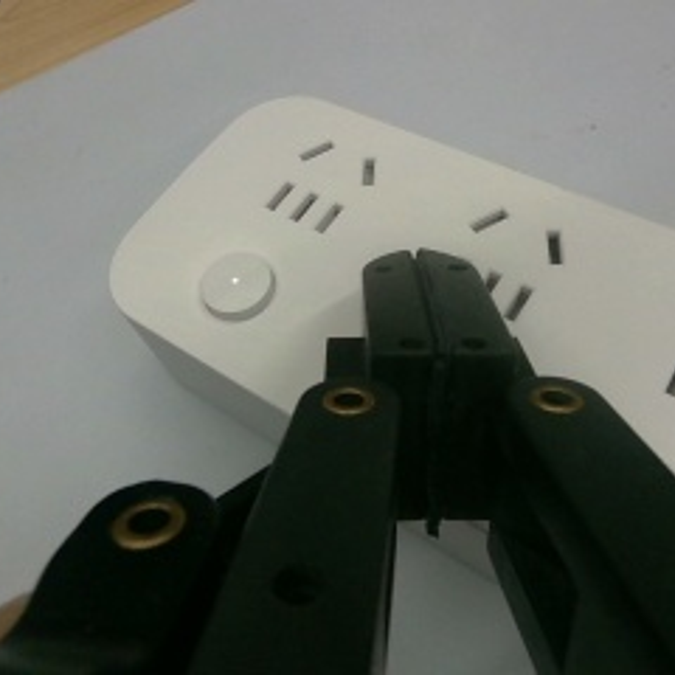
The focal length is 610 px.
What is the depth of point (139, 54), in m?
0.223
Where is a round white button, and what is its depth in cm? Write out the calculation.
Pixel: (240, 285)
Edges: (201, 286), (274, 286)
Size in pixels = 274 − 201 = 73 px
Physical size ≈ 1.6 cm
Depth = focal length × physical size ÷ size in pixels = 610 × 1.6 ÷ 73 = 13.4 cm
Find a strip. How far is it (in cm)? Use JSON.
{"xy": [620, 324], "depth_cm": 11.1}
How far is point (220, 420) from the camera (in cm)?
14.5
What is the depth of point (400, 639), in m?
0.117
